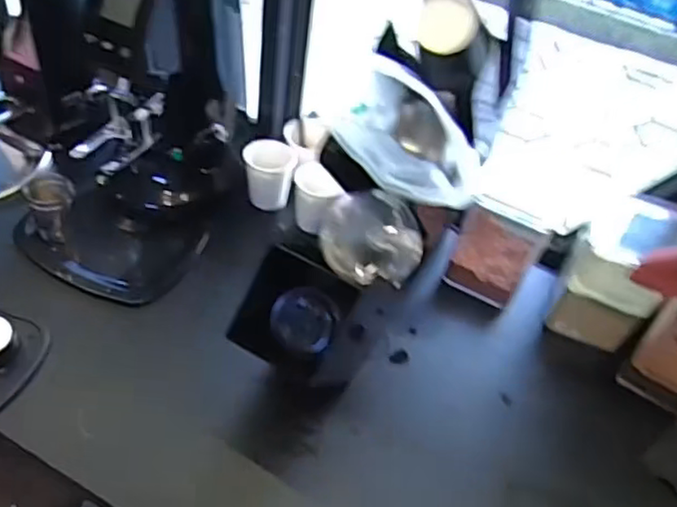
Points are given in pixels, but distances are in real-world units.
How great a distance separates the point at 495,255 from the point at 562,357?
6.27 inches

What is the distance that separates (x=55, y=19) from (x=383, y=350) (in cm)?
63.7

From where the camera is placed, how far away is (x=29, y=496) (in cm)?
148.0

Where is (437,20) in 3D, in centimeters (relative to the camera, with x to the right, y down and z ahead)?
(8.4, -20.0, 61.4)

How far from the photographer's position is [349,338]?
0.817m

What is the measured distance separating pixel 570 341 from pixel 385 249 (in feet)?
1.126

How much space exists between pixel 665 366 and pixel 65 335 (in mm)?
712

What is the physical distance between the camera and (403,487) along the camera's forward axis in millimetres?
687

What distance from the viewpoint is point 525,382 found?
31.60 inches

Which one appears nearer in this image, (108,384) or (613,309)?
(108,384)

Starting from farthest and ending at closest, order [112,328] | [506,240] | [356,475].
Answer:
[506,240] → [112,328] → [356,475]

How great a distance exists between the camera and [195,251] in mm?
900

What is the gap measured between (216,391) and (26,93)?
0.564 meters

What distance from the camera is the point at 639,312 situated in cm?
81.1

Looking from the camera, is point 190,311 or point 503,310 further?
point 503,310

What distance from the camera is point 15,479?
1.501 metres

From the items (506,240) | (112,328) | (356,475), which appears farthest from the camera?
(506,240)

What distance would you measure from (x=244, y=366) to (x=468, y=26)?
43.4 centimetres

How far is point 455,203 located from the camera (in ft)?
1.857

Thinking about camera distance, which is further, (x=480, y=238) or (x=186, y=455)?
(x=480, y=238)

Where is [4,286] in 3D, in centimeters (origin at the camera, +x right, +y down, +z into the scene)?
(-44.6, 4.6, 81.4)

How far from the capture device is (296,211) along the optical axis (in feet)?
3.040

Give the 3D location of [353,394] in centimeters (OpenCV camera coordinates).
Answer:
(1.7, 17.1, 75.0)
